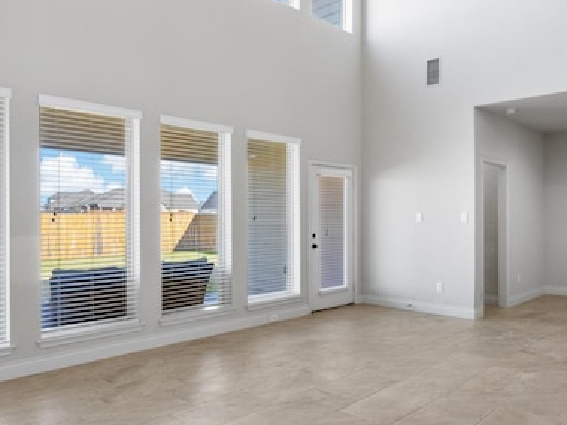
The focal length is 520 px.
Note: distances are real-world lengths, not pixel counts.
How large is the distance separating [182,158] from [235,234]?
3.36 feet

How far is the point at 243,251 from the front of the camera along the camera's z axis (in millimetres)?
5952

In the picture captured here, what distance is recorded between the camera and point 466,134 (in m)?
6.23

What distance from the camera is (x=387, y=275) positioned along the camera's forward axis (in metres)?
7.11

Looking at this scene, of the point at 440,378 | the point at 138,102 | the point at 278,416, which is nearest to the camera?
the point at 278,416

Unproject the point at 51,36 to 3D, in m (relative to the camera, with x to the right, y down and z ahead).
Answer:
(-1.94, -1.48, 4.59)

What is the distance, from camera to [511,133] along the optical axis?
699 centimetres

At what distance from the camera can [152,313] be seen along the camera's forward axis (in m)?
5.20

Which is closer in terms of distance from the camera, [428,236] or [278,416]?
[278,416]

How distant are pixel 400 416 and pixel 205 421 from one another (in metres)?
1.26

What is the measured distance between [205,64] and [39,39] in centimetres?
163

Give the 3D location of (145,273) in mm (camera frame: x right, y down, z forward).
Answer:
(-1321, 595, 5147)

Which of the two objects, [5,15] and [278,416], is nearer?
[278,416]

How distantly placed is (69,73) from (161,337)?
8.48 feet

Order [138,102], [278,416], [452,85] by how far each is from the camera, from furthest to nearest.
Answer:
[452,85] → [138,102] → [278,416]

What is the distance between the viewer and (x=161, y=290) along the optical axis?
208 inches

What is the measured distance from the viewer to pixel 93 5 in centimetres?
482

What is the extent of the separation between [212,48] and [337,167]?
2.35 metres

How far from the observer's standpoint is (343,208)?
285 inches

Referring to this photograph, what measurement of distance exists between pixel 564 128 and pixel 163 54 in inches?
230

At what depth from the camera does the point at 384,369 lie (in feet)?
14.1

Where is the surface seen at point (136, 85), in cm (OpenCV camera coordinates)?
(-138, -120, 509)

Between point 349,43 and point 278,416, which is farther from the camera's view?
point 349,43
